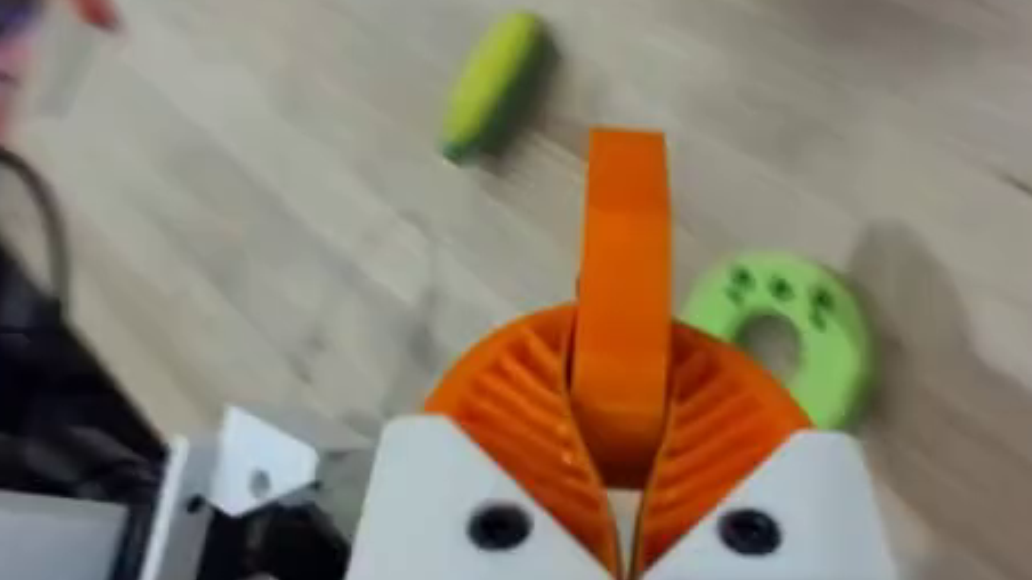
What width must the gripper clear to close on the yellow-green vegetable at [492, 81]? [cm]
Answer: About 4.4 centimeters.
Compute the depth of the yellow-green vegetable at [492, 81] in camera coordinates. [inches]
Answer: About 18.2 inches.
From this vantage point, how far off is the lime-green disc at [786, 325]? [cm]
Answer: About 39.3 centimeters.
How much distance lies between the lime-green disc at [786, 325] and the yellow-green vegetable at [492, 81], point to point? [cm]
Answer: About 21.0 centimeters.
